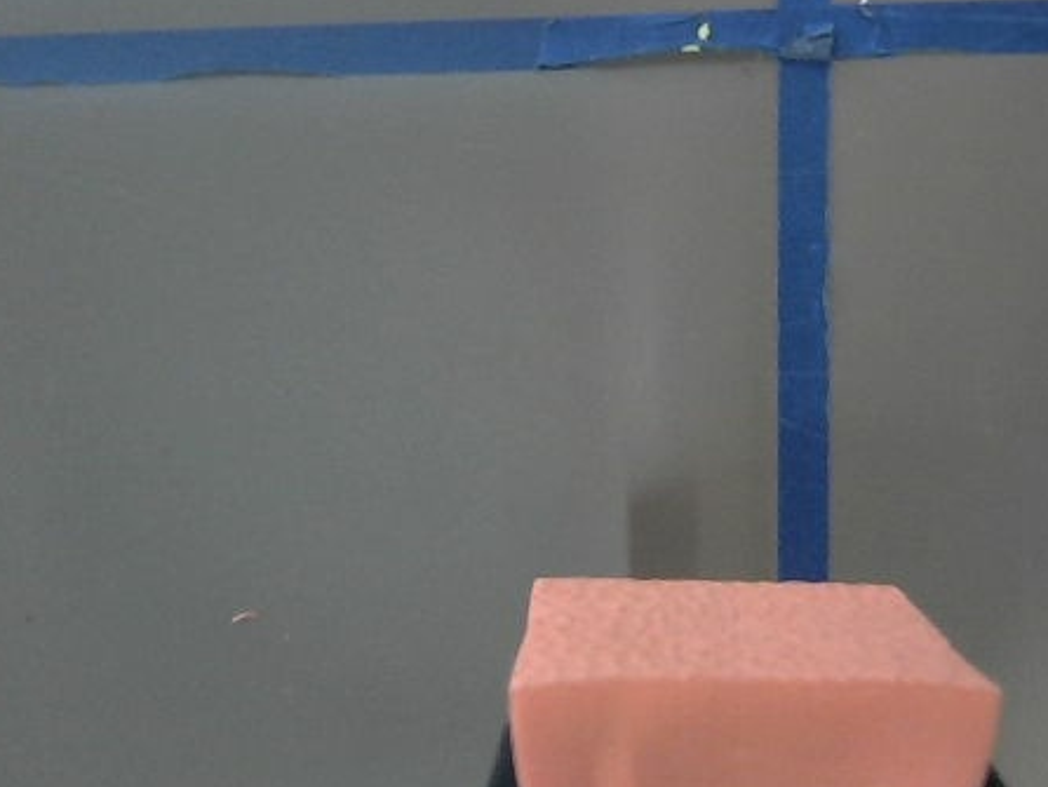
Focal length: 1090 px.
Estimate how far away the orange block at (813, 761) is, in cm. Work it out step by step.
Physical span ≈ 5.3 cm
Opposite edges: (518, 761), (988, 761)
Apparent span = 988 − 518 = 470 px
Depth = focal length × physical span / apparent span = 1090 × 5.3 / 470 = 12.3 cm
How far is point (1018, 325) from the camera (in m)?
0.208
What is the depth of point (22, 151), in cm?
21.4
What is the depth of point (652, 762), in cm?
12.0
